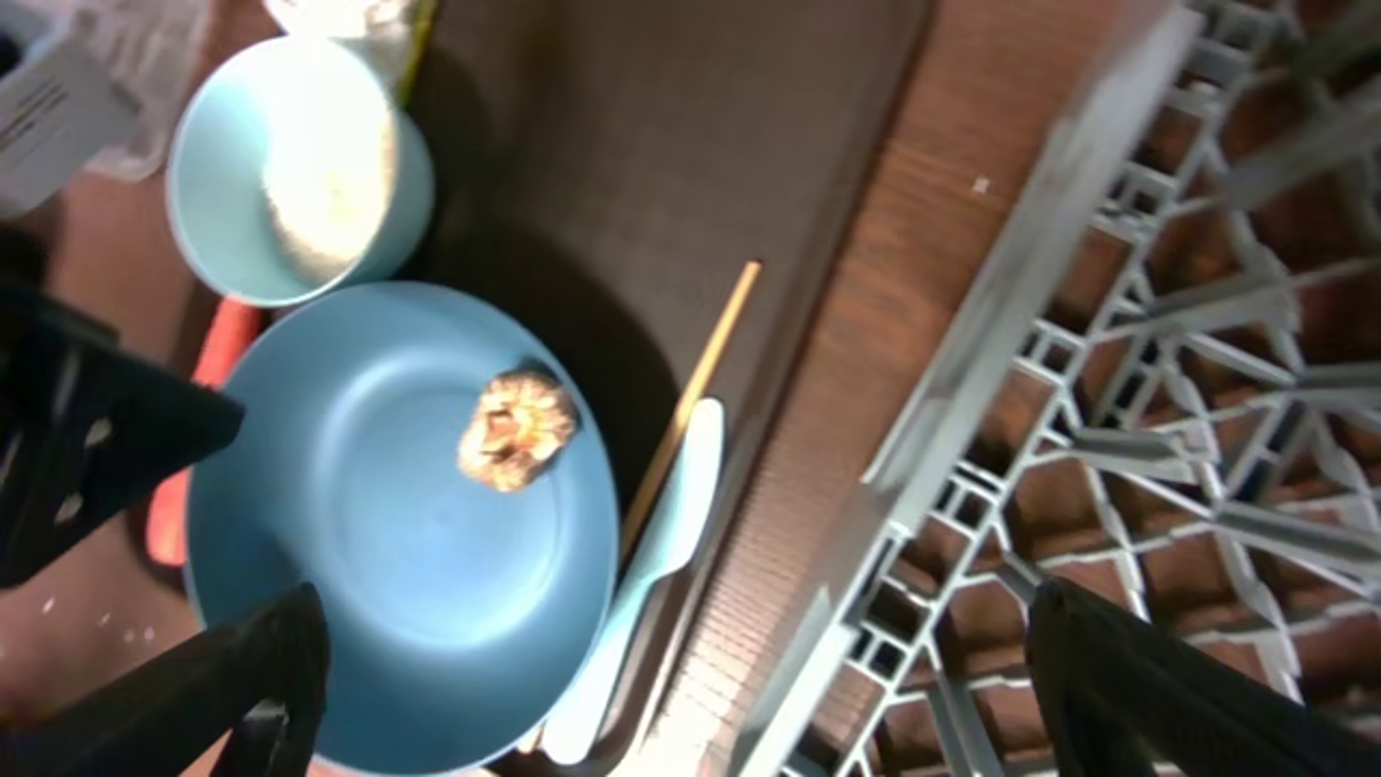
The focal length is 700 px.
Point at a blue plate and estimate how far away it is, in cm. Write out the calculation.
Location: (458, 570)
Edge pixels: (254, 343), (558, 697)
Size in pixels = √((558 - 254)² + (697 - 343)²) = 467 px
True size ≈ 19.7 cm
Depth = focal length × true size / size in pixels = 700 × 19.7 / 467 = 29.5 cm
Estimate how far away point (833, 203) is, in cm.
29.4
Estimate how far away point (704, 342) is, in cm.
30.5
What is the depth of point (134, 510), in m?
0.371
